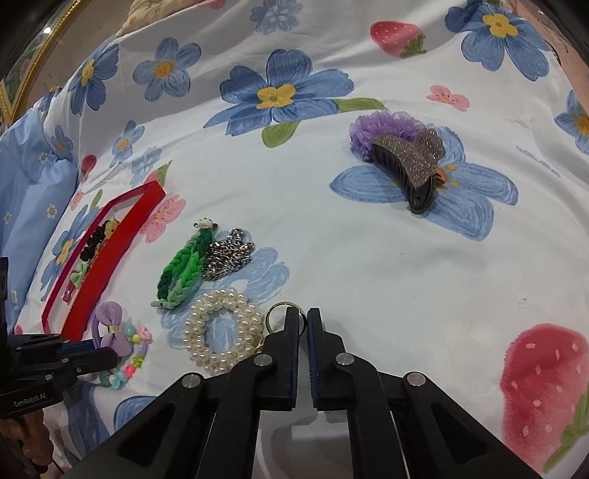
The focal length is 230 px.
depth at the surface at (378,364) ... 10 cm.
the surface at (228,155) depth estimate ... 29 cm.
the surface at (234,182)/the surface at (314,382) closer to camera ... The surface at (314,382).
camera depth of the surface at (133,393) ... 11 cm.
the surface at (225,303) camera range ... 15 cm.
